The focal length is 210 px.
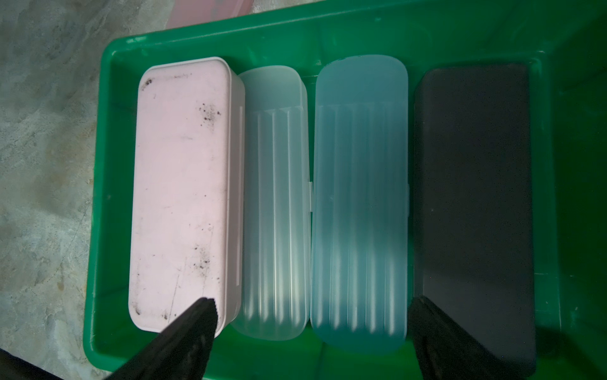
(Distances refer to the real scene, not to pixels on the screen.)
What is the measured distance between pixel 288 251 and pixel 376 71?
0.153 metres

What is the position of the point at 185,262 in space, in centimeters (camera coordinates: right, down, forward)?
(-8.9, 5.1, 15.9)

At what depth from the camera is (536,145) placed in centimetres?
15.9

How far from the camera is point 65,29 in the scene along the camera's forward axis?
254 millimetres

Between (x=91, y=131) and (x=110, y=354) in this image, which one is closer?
(x=110, y=354)

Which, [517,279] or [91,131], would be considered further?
[91,131]

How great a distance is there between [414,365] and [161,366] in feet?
0.535

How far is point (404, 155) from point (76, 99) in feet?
1.191

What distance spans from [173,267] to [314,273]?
0.108 m

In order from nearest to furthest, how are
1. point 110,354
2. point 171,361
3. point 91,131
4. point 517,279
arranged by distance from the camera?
point 171,361 < point 517,279 < point 110,354 < point 91,131

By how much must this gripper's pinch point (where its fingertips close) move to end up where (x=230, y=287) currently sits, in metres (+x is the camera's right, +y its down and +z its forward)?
(-0.057, 0.019, 0.066)

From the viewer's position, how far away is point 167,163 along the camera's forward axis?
168 mm

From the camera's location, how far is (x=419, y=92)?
161mm

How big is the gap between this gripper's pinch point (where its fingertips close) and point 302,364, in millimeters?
91

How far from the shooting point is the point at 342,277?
0.168 metres

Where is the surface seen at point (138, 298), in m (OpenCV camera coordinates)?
(-0.130, 0.080, 0.166)

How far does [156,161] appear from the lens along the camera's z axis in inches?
6.69

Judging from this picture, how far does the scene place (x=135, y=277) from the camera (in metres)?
0.167

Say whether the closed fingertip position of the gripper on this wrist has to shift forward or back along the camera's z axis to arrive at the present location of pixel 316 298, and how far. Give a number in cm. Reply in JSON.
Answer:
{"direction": "forward", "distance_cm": 7.4}

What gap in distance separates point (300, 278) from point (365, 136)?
119 mm

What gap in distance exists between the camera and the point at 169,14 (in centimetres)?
22.8

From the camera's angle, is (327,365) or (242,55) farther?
(242,55)

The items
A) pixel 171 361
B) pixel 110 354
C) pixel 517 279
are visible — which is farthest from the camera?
pixel 110 354

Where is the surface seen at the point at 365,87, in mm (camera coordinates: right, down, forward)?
(50, -77, 173)

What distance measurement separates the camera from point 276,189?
18.2 centimetres

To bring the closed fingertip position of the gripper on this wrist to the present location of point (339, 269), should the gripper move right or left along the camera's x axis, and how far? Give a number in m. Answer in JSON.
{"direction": "right", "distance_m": 0.027}

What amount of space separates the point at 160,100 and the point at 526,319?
29.9 cm
